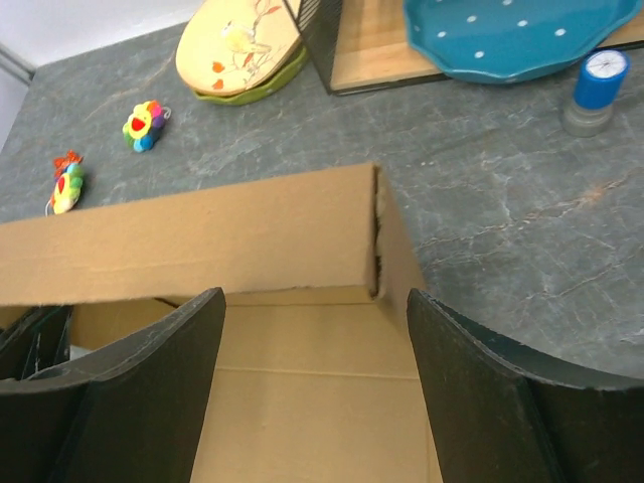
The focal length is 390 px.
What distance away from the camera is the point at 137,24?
0.63 meters

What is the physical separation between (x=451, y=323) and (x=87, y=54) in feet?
2.60

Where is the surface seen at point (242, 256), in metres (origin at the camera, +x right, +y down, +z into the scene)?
(-0.035, 0.006, 0.175)

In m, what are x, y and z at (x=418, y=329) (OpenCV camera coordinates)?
(0.033, 0.030, 0.133)

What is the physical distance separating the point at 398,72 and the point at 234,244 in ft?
0.97

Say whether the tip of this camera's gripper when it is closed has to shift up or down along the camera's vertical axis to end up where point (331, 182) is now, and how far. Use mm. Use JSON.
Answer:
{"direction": "up", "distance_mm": 47}

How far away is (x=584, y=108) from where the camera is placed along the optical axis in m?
0.29

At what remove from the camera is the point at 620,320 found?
26.4 centimetres

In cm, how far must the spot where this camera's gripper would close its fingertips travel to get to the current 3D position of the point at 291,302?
21.2

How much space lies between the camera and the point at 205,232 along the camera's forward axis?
0.617ft

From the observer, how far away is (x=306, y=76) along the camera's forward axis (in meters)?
0.46

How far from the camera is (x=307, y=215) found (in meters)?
0.17

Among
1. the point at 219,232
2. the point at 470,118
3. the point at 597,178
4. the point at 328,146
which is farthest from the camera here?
the point at 328,146

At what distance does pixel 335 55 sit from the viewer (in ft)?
1.41

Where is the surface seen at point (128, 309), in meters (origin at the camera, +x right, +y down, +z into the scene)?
(-0.157, 0.055, 0.320)

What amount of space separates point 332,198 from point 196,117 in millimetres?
398

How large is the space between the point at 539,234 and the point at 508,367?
265 millimetres

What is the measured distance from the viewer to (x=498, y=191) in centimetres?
32.5

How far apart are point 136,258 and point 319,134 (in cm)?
26.7

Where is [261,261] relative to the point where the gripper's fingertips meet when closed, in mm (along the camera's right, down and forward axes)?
(-24, -13, 22)

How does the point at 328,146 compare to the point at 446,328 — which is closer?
the point at 446,328

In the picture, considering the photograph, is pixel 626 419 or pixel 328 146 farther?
pixel 328 146

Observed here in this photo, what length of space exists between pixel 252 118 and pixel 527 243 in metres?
0.33

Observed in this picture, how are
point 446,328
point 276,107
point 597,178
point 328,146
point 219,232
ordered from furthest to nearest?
point 276,107
point 328,146
point 597,178
point 219,232
point 446,328

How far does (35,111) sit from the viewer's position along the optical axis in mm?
667

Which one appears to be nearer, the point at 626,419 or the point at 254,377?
the point at 626,419

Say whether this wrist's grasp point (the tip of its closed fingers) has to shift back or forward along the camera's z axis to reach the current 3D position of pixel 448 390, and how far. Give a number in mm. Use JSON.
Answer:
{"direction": "back", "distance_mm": 46}
